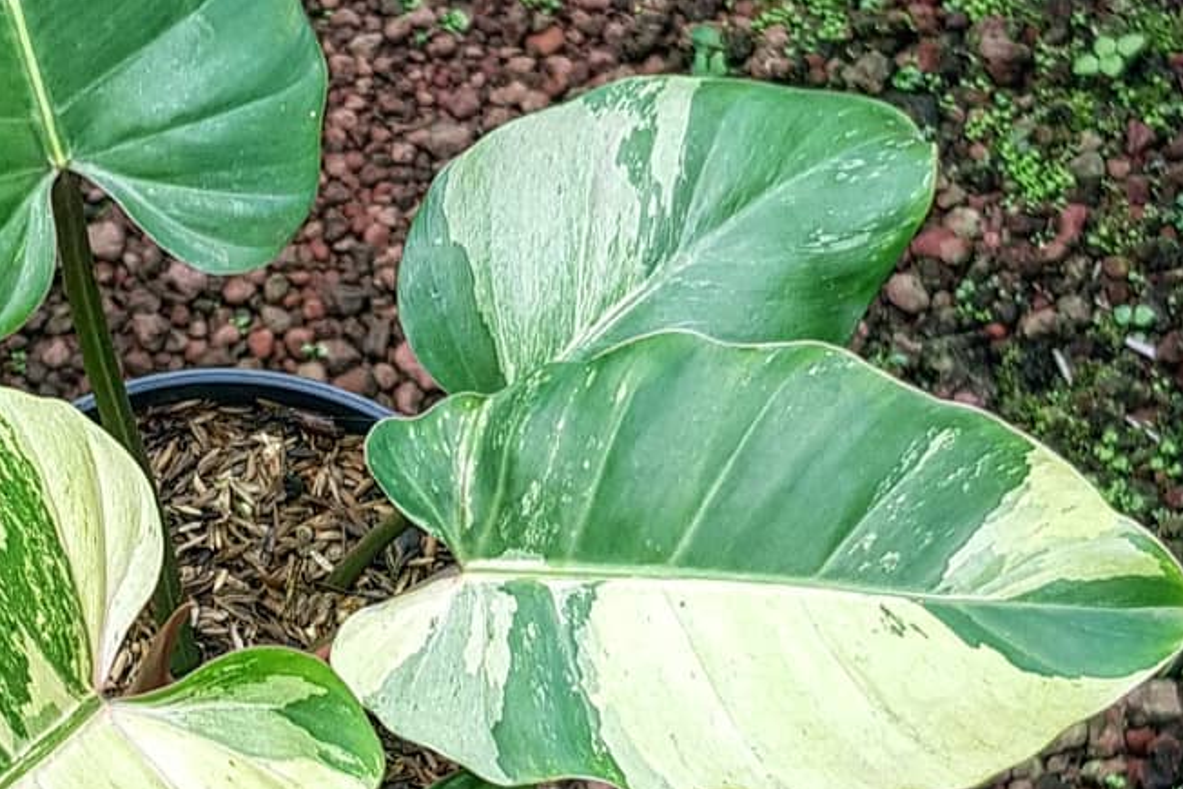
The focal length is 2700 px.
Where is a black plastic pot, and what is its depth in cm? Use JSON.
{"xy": [253, 396], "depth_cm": 109.0}
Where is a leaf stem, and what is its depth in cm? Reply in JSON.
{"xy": [113, 392], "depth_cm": 92.6}
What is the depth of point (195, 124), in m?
0.843
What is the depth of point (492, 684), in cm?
78.4
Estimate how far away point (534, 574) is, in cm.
79.8
